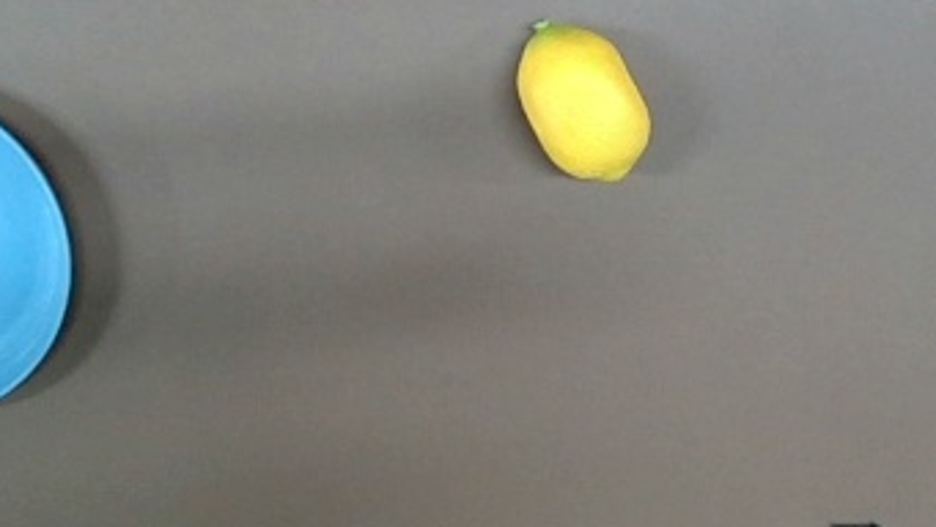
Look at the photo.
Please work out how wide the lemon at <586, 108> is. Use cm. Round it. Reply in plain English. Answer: The width across the lemon at <586, 108> works out to 6 cm.
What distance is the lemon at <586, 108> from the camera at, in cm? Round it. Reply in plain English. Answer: The distance from the camera to the lemon at <586, 108> is 55 cm.
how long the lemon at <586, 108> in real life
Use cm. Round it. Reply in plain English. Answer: The object referred to as the lemon at <586, 108> is roughly 9 cm long.
